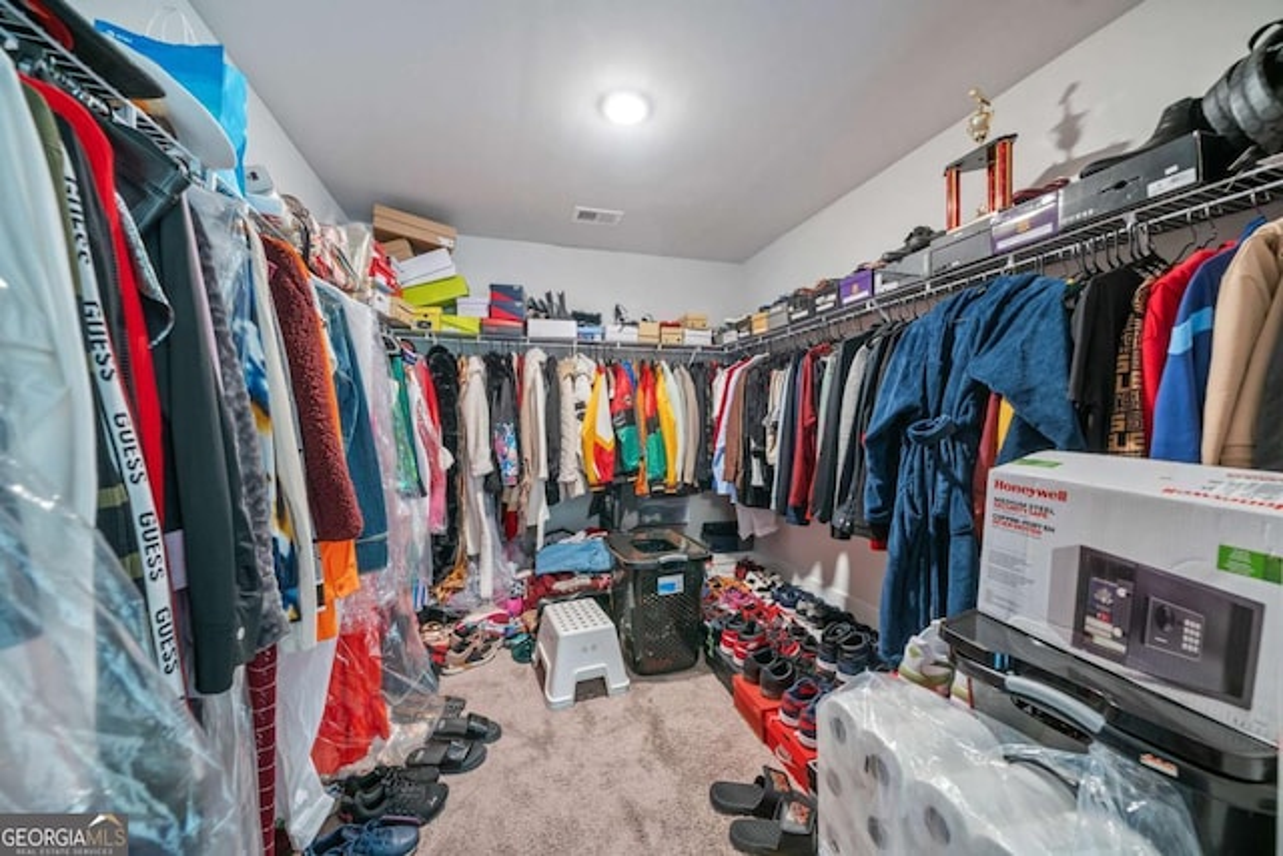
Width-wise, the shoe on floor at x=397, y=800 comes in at nine centimetres.
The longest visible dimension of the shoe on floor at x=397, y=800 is twenty-seven centimetres.
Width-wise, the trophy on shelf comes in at eighteen centimetres.
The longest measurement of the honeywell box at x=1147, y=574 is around forty-five centimetres.
